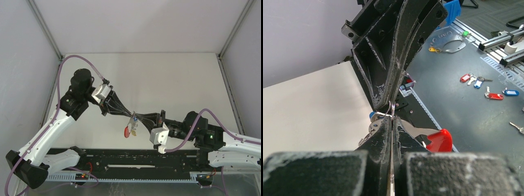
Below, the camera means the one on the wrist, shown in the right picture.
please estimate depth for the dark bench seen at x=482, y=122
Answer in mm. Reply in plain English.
I'd say 532 mm.
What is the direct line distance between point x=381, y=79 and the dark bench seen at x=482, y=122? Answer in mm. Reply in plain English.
Looks like 472 mm.
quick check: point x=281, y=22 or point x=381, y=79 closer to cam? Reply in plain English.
Pretty sure it's point x=381, y=79.
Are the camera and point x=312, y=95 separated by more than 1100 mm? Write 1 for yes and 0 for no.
0
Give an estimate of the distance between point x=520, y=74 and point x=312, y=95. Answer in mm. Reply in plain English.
Roughly 786 mm in a straight line.
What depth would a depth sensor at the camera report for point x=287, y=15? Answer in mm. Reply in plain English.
620 mm.
